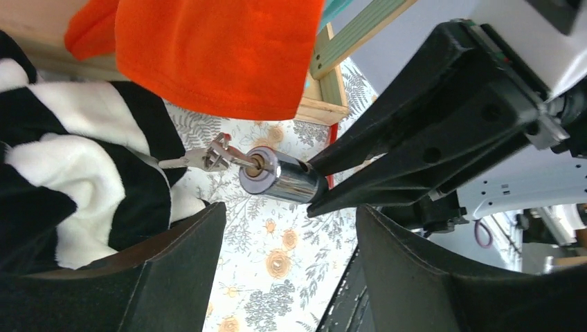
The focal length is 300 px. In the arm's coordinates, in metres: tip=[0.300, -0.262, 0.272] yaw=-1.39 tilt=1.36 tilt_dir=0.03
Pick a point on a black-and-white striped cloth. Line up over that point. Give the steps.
Black-and-white striped cloth: pixel (91, 198)
Going straight down, the gripper lands at: (163, 263)
Error right in the picture: about -0.086 m
Error up in the picture: about 0.036 m
Picture right, in the arm's axes = (cos(yaw), sin(yaw)) = (cos(-1.39), sin(-1.39)) = (0.180, -0.984)
Picture up, in the arm's axes = (-sin(yaw), cos(yaw)) = (0.984, 0.180)
Move = error right * picture right + error up * picture up = -0.086 * (0.180, -0.984) + 0.036 * (0.984, 0.180) = (0.020, 0.091) m
Goal = tip + move = (0.300, -0.262) + (0.020, 0.091) = (0.320, -0.171) m
Distance to move = sqrt(0.020^2 + 0.091^2) = 0.093 m
Lined up before the move (within 0.02 m)? 0.093 >= 0.02, so no
